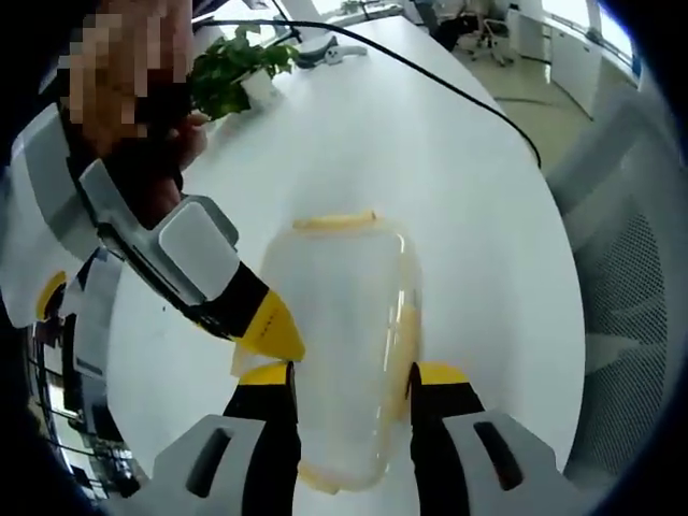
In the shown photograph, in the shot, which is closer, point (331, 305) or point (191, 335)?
point (331, 305)

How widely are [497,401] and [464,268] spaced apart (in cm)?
11.9

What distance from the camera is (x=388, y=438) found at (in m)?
0.14

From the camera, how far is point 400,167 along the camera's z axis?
0.25 meters

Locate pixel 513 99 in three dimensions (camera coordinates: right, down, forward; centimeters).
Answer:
(148.2, -144.2, 127.6)

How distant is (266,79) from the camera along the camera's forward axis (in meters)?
0.42

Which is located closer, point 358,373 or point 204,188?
point 358,373

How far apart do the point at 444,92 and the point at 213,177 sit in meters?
0.50

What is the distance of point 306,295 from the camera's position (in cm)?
22.1

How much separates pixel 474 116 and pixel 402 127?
0.11m

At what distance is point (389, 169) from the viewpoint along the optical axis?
252 mm

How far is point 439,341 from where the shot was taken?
16.4 centimetres

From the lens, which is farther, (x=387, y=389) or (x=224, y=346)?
(x=224, y=346)

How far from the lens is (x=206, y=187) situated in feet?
1.36

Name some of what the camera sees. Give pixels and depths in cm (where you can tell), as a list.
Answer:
- black cable [430, 75]
- potted plant [231, 65]
- yellow latch [335, 221]: 24.5 cm
- clear plastic food container [344, 344]

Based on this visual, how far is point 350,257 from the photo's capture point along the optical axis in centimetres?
22.1

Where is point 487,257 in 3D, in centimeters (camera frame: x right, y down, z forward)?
(12.1, -0.1, 17.6)

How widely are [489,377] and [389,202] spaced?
0.631ft
